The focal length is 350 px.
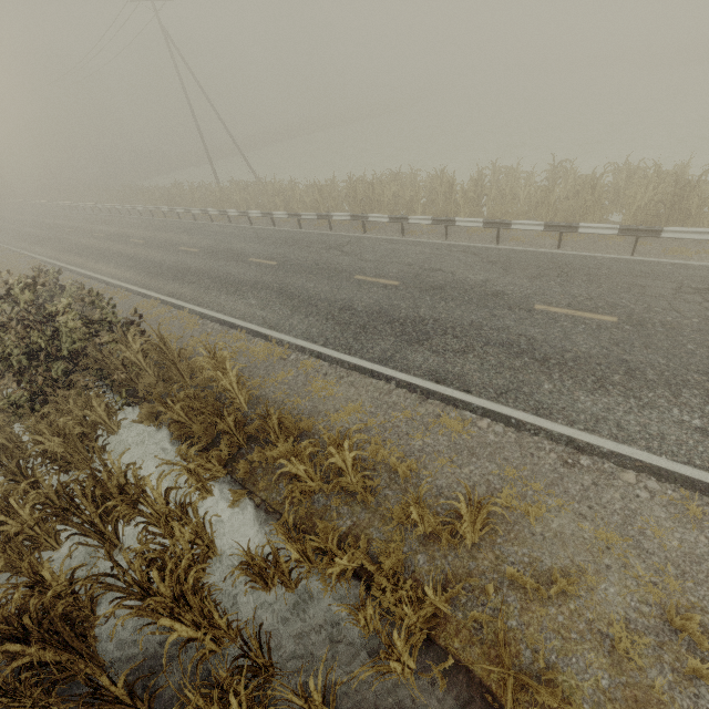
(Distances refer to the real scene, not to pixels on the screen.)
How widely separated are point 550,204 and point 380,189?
739 cm

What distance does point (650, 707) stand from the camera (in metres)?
3.79

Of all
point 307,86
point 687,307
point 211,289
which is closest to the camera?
point 687,307

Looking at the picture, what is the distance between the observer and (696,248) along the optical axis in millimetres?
10438

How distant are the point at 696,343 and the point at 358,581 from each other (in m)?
8.01

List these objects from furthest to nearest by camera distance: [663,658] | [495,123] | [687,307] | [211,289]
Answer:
1. [495,123]
2. [211,289]
3. [687,307]
4. [663,658]

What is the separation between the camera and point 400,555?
5266mm

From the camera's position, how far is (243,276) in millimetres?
14281

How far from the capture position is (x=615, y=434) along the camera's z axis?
6094mm

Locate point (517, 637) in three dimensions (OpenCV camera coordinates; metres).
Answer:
(2.05, 3.54, 4.44)

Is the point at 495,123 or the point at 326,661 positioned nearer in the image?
the point at 326,661

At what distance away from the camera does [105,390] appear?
10734 mm

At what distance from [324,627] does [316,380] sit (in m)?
4.97

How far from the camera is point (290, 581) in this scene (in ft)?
17.4

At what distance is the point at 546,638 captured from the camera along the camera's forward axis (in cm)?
436

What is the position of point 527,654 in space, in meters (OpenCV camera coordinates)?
(2.11, 3.65, 4.31)

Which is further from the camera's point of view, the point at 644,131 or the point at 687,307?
the point at 644,131

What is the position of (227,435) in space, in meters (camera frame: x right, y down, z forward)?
(-2.65, 1.70, 7.39)

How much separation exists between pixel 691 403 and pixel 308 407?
727 centimetres

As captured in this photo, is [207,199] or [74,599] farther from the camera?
[207,199]
